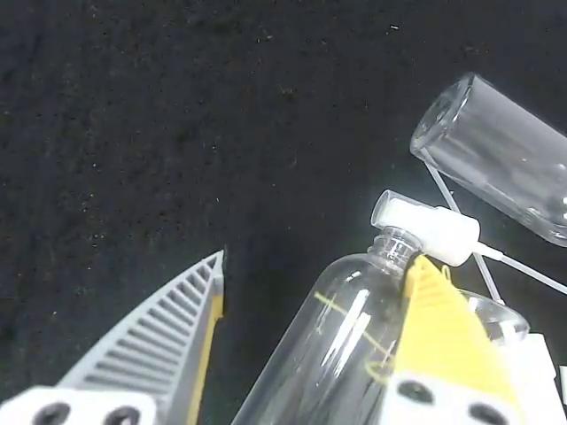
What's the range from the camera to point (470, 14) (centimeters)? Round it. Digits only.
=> 23
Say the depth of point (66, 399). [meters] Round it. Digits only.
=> 0.08
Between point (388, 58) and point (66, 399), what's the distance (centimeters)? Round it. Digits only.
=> 20
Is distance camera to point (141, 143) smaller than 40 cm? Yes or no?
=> yes
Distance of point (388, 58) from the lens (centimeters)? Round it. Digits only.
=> 21
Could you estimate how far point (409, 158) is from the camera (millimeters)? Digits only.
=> 198
